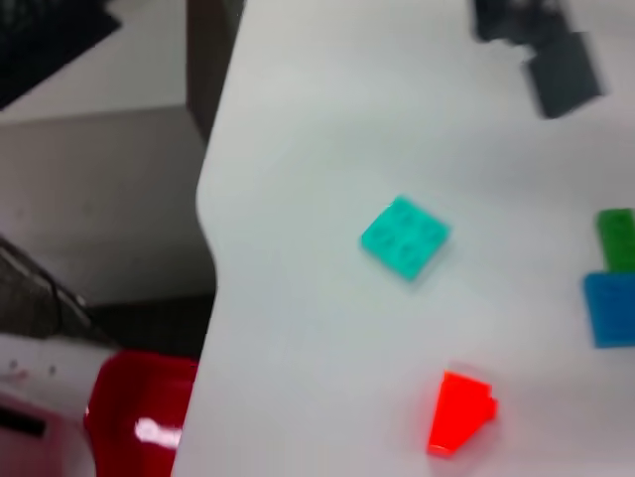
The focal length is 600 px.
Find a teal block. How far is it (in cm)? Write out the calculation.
Location: (404, 238)
Opposite edges: (379, 215), (431, 257)
Span in the image = sqrt((431 - 379)**2 + (257 - 215)**2) = 67 px
True span ~ 3.2 cm
Distance = focal length * true span / span in the image = 600 * 3.2 / 67 = 28.7 cm
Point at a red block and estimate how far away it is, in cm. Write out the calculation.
Location: (466, 404)
Opposite edges: (455, 450), (473, 380)
Span in the image = sqrt((473 - 455)**2 + (450 - 380)**2) = 72 px
True span ~ 2.9 cm
Distance = focal length * true span / span in the image = 600 * 2.9 / 72 = 24.2 cm
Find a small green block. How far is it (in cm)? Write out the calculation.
Location: (616, 224)
Opposite edges: (615, 209), (615, 271)
Span in the image = 271 - 209 = 62 px
True span ~ 3.0 cm
Distance = focal length * true span / span in the image = 600 * 3.0 / 62 = 29.0 cm
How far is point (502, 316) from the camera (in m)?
0.273
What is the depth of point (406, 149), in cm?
31.6
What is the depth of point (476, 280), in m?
0.281
